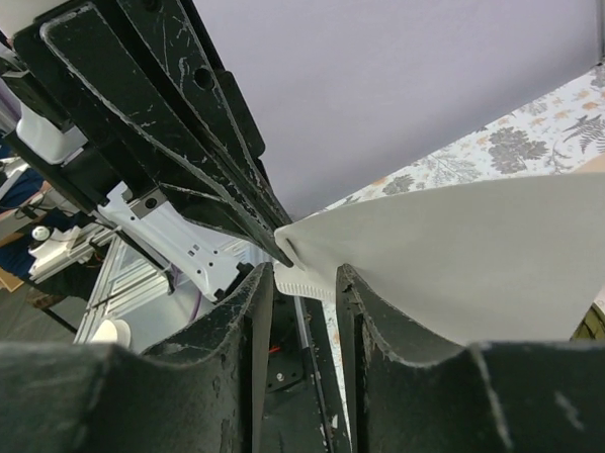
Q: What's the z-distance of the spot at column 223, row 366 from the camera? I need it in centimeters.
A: 6.4
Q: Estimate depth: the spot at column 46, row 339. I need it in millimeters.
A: 2702
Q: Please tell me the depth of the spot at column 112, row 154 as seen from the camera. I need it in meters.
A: 0.187
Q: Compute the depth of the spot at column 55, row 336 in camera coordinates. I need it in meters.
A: 2.658
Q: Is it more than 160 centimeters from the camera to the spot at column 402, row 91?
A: No
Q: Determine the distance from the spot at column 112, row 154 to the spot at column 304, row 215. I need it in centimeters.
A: 72.3
